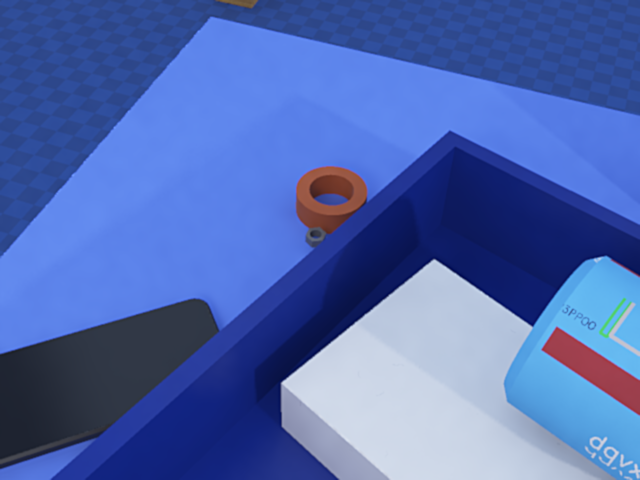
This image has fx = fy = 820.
[request] Is the nut at (315, 233) less than 0.3 m out from the lens? (yes/no)
[reply] no
[request] Is it the case that pixel (625, 269) lies farther from the camera than pixel (110, 98)? (yes/no)
[reply] no
[request] Tell me how far it is between the nut at (315, 233) and pixel (553, 166).
[reply] 0.20 m
[request] Pixel (514, 444) vs pixel (92, 42), which is nearer the lens?
[reply] pixel (514, 444)
[request] If you measured from the camera, would pixel (553, 166) or pixel (189, 450) be closer?
[reply] pixel (189, 450)
[request] is pixel (336, 191) further away than 0.3 m from cam
(yes/no)
[reply] yes
[request] Between pixel (189, 450) and pixel (625, 269), how far is it?
[reply] 0.24 m
[request] Distance, pixel (336, 191) to pixel (110, 98)?
[reply] 1.45 m
